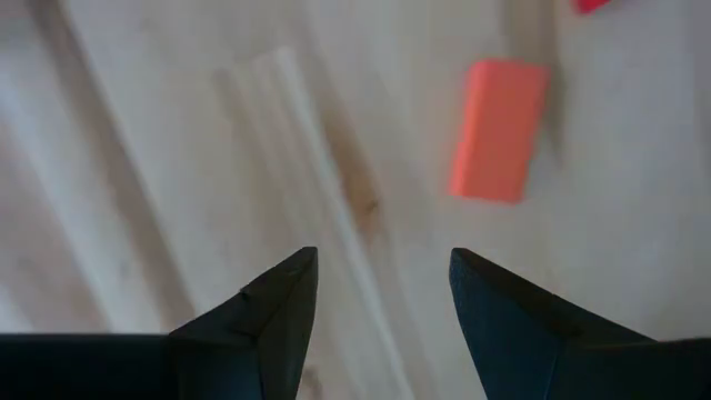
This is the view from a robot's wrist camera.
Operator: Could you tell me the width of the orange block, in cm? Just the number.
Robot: 3.3
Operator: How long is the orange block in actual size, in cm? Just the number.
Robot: 6.2
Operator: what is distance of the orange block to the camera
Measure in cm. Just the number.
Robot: 15.9
